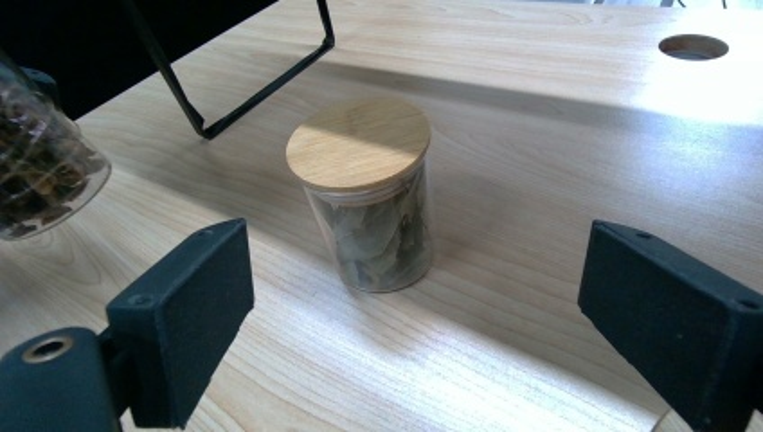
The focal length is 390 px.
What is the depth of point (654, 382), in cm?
7.9
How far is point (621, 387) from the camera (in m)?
0.169
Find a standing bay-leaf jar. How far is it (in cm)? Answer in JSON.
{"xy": [368, 211], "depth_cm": 17.5}
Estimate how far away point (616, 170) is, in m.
0.256
